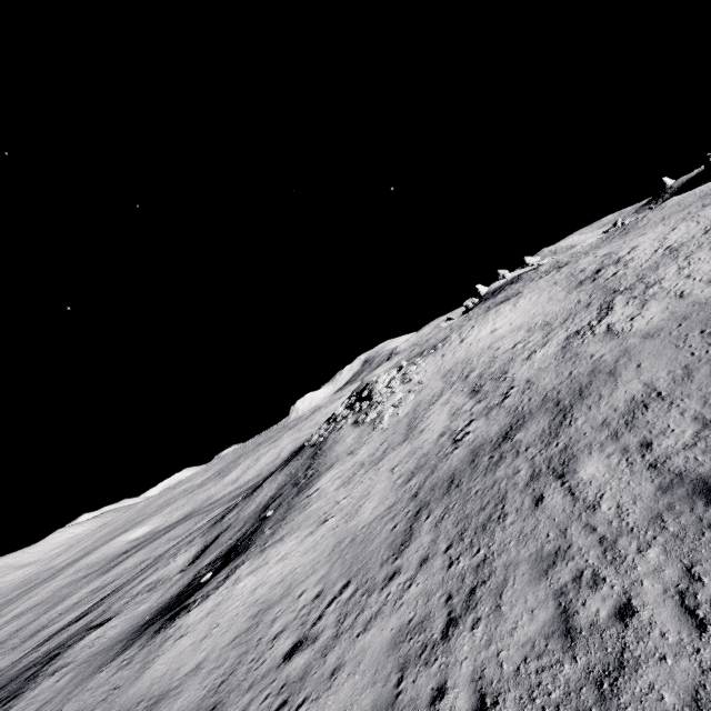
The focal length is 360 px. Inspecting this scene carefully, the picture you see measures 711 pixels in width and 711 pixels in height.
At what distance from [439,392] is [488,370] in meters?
3.87

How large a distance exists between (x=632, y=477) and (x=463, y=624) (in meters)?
5.98

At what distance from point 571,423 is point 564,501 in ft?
13.5

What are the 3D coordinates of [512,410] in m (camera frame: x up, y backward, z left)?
(-2.66, -17.20, -7.61)

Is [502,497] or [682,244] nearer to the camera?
[502,497]

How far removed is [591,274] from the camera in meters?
29.3

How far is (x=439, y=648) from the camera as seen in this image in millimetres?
8445

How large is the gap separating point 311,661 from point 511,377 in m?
16.5

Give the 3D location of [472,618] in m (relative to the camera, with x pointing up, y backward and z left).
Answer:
(-6.40, -8.66, -2.85)

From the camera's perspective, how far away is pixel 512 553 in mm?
9750

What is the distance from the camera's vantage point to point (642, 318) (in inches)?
685

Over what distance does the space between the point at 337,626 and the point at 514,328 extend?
23427mm

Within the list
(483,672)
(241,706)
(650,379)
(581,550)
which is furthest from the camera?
(650,379)

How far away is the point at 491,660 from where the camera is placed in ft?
24.5

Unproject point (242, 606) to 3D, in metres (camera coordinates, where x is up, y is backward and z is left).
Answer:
(-10.93, -15.51, 4.92)

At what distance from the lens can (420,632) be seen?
30.1ft

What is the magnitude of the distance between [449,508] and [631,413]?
701 centimetres

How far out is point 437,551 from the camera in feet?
38.1

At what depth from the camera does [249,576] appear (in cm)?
1767

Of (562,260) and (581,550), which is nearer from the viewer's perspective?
(581,550)

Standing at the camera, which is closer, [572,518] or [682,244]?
[572,518]

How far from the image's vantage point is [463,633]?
331 inches

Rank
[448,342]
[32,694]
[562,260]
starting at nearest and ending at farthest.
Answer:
[32,694], [448,342], [562,260]
